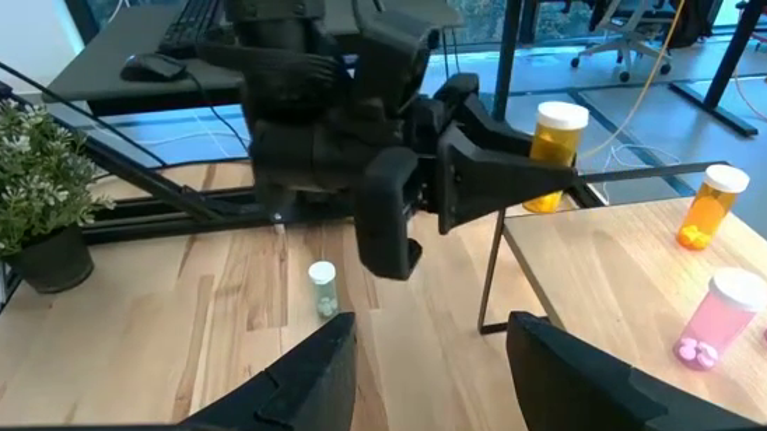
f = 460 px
> Regarding the picture, is the orange bottle at (x=725, y=182) down or up from the pink bottle at (x=738, y=298)?
up
> Toward which side of the image, left or right, must the orange bottle at (x=725, y=182) move to be horizontally centred?
left
